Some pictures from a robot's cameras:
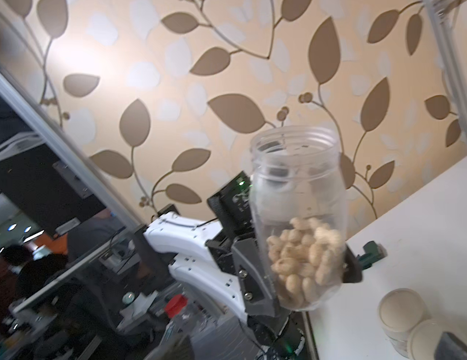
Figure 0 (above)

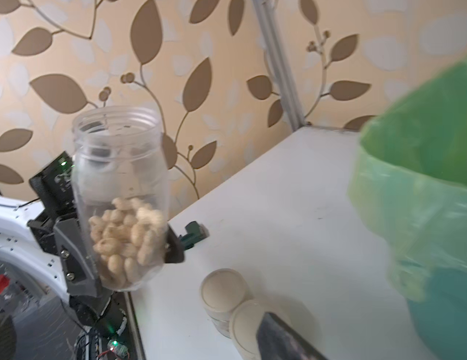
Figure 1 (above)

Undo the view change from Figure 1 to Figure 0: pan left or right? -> right
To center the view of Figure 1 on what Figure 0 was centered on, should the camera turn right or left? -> left
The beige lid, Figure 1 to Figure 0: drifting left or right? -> right
